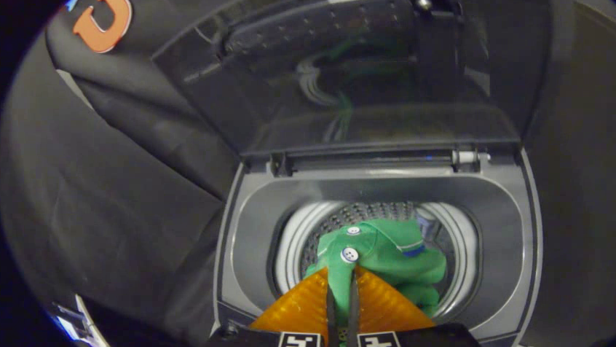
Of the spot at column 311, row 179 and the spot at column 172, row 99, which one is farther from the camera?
The spot at column 172, row 99.

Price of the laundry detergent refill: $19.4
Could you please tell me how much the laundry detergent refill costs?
It costs $19.4.

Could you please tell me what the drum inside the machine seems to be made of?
The drum seems to be made of shiny metal with small holes in it.

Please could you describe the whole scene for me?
A gripper with orange fingers is reaching into an open, grey top-loading washing machine, where there is a green garment with white buttons. The see-through dark lid is up at the back, and dark, creased material covers the area to the left.

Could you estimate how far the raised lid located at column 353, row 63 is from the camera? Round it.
About 16 cm.

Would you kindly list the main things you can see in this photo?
I can see a top-loading washing machine with its lid up, a green garment, orange gripper fingers, black-and-white square markers, dark fabric-like material and part of an orange shape.

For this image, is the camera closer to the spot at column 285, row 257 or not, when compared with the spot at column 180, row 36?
Nope.

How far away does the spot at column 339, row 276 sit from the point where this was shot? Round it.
About 11 cm.

